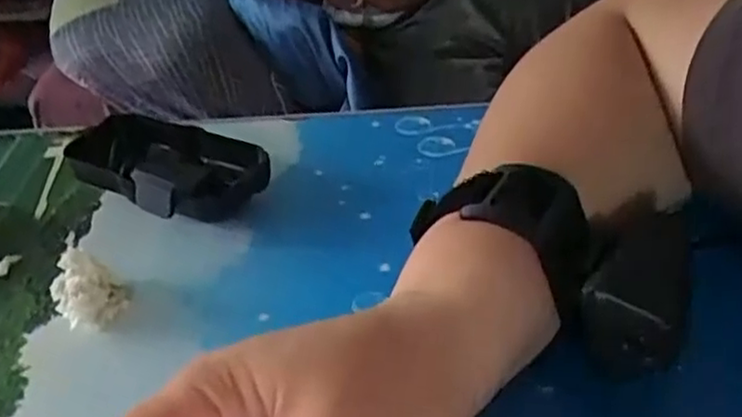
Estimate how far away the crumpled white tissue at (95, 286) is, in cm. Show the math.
Opposite edges: (65, 239), (128, 305)
Actual size ≈ 4.0 cm
Apparent size = √((128 − 65)² + (305 − 239)²) = 91 px
Focal length ≈ 710 px
Depth = focal length × actual size ÷ apparent size = 710 × 4.0 ÷ 91 = 31.2 cm
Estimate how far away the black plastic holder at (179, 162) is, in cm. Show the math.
Opposite edges: (73, 139), (254, 194)
Actual size ≈ 10.1 cm
Apparent size = √((254 − 73)² + (194 − 139)²) = 189 px
Depth = focal length × actual size ÷ apparent size = 710 × 10.1 ÷ 189 = 37.9 cm
